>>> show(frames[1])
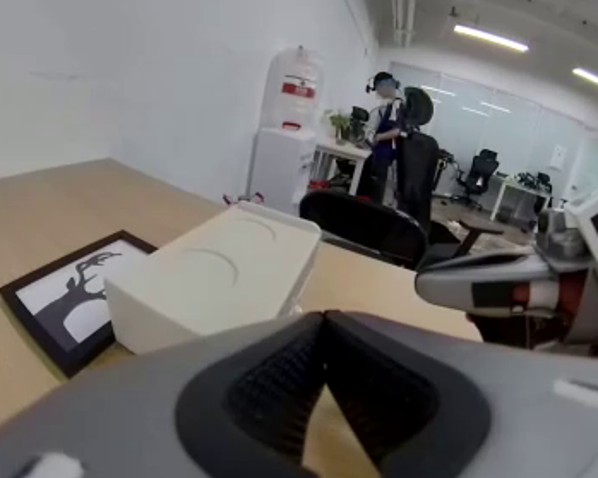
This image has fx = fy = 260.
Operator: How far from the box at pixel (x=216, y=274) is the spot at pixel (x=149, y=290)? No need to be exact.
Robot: The distance is about 66 mm.
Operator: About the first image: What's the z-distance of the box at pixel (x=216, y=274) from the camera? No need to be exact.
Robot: Close to 254 mm.
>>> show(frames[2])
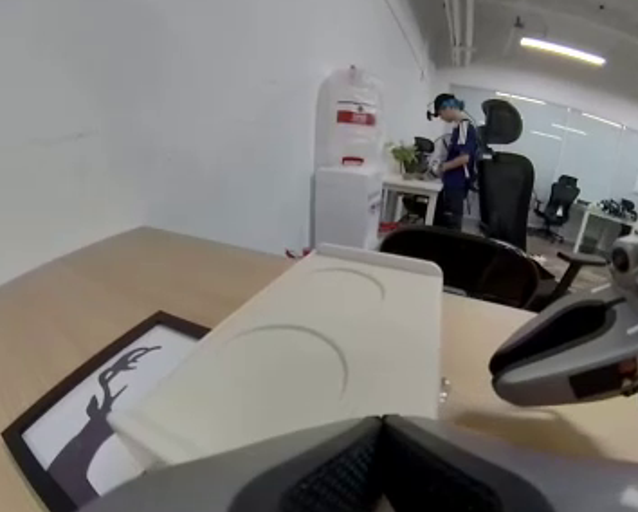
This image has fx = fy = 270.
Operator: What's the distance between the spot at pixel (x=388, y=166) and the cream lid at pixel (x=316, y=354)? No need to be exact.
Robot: Straight line: 2444 mm.
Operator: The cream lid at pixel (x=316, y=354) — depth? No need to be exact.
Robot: 154 mm.
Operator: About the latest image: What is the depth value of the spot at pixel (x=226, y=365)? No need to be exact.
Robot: Depth: 142 mm.
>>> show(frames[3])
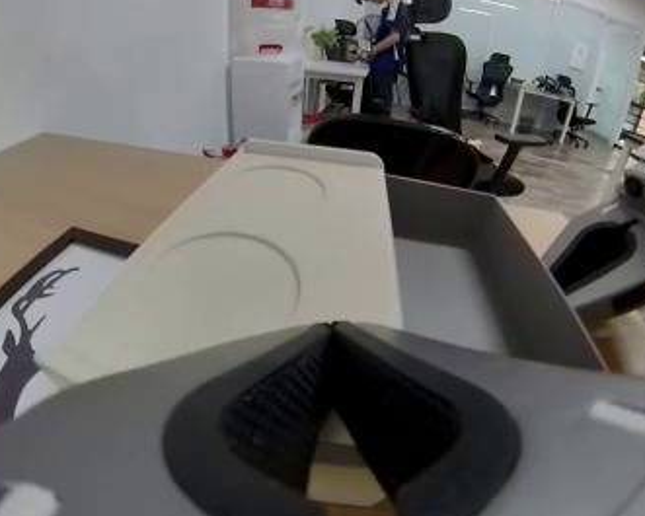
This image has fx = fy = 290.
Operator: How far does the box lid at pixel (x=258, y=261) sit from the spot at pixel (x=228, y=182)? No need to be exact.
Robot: About 92 mm, straight-line.
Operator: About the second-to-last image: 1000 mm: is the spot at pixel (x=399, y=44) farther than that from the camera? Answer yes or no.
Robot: Yes.
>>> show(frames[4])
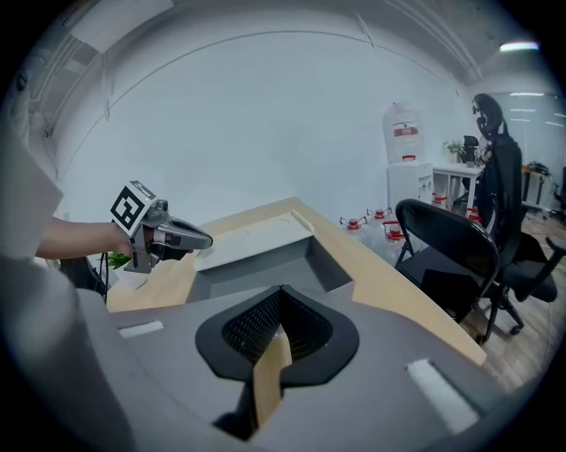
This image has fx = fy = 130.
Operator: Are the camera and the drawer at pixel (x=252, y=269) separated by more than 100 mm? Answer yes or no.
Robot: Yes.
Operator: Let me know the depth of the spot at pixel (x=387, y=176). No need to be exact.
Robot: 951 mm from the camera.
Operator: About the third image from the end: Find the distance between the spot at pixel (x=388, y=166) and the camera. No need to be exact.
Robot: I'd estimate 2354 mm.
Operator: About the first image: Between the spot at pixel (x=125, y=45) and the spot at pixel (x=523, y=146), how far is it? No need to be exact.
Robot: Somewhere around 5520 mm.
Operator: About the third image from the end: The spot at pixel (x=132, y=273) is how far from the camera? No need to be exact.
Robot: 413 mm.
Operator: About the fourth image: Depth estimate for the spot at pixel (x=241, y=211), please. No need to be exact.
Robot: The camera is 910 mm from the spot at pixel (x=241, y=211).
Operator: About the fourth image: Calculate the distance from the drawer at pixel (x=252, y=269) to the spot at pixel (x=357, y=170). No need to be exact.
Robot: Around 1046 mm, point to point.
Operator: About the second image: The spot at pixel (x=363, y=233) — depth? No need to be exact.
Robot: Maybe 1333 mm.
